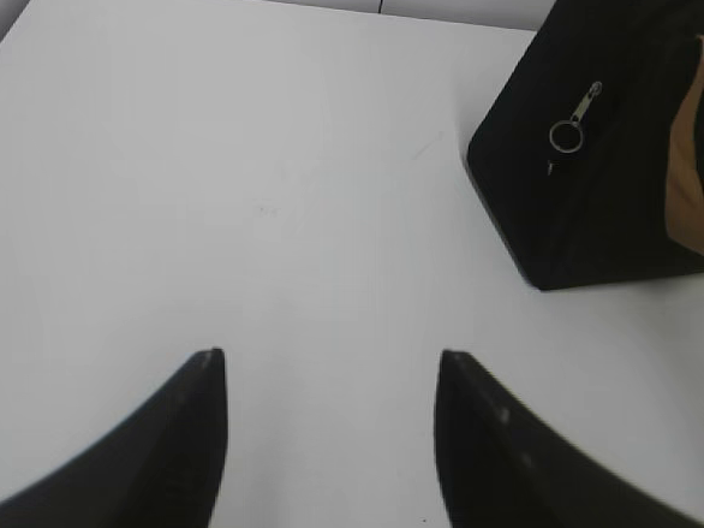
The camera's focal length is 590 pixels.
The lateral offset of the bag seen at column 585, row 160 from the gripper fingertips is 0.17 meters right.
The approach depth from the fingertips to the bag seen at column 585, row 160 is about 0.29 meters.
